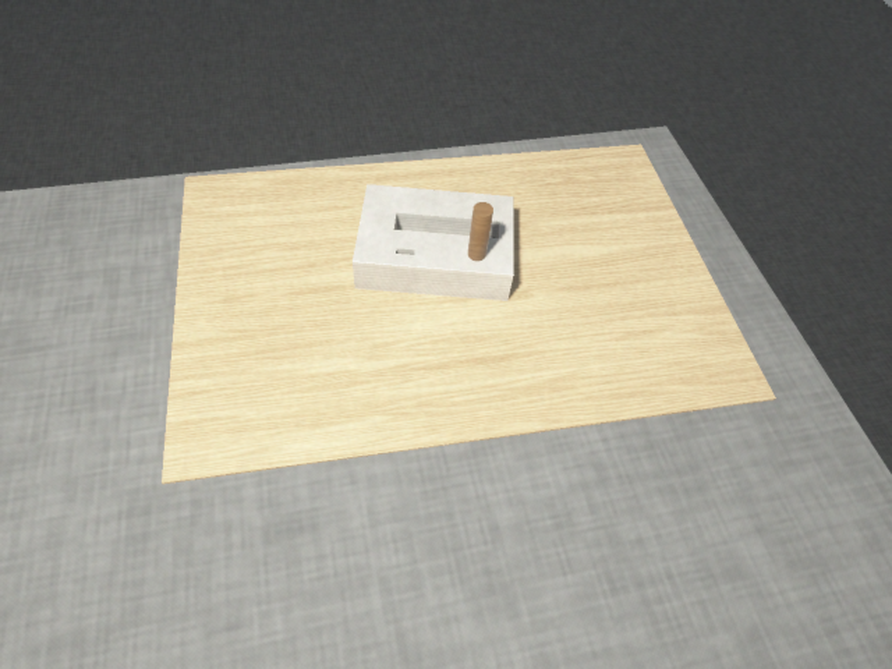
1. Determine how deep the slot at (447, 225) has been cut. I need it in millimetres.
22
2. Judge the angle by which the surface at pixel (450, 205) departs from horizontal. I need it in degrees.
0
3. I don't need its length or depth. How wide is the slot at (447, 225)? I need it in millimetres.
21
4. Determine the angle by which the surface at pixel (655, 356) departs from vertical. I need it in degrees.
90
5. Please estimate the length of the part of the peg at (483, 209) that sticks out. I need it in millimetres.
54
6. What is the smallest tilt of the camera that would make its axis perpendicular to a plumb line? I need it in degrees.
55
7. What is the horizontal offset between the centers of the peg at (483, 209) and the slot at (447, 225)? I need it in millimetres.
42
